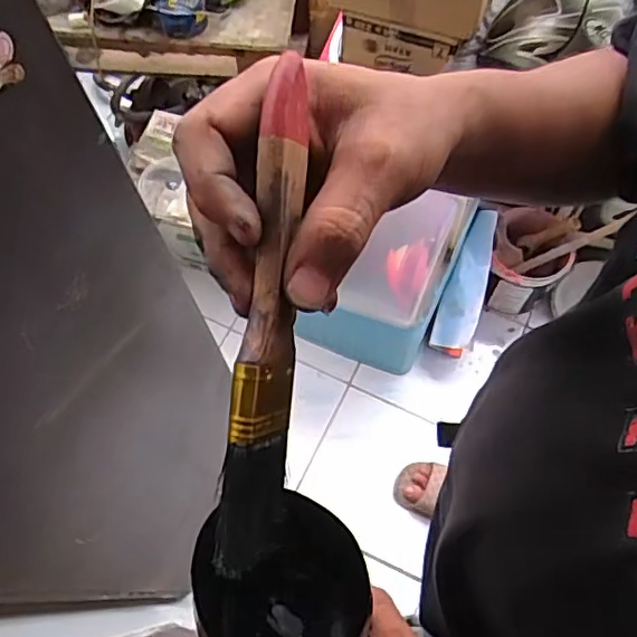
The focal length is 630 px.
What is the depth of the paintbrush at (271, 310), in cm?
21.6
